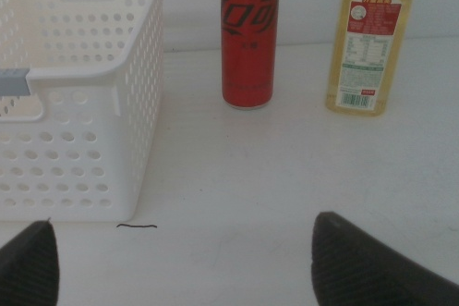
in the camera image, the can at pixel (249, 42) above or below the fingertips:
Above.
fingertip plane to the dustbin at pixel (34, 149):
16.9cm.
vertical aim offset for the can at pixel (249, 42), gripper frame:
Up 1.5cm.
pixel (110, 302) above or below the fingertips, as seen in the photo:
Below.
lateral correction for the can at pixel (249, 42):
Right.
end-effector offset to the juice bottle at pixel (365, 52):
Right 17.3cm; up 1.0cm; forward 28.6cm.
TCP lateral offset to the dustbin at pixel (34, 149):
Left 9.9cm.
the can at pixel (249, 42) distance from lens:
40.8cm.
